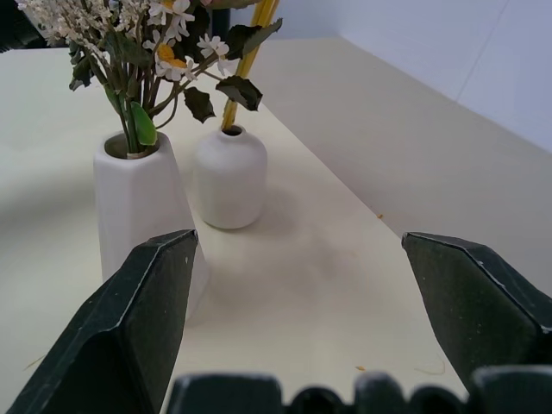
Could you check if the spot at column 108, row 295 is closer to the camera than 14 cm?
yes
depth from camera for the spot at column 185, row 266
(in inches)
Roughly 3.7 in from the viewpoint.
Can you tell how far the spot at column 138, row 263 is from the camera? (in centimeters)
Somewhere near 7.2 cm.
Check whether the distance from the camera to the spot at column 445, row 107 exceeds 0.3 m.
yes
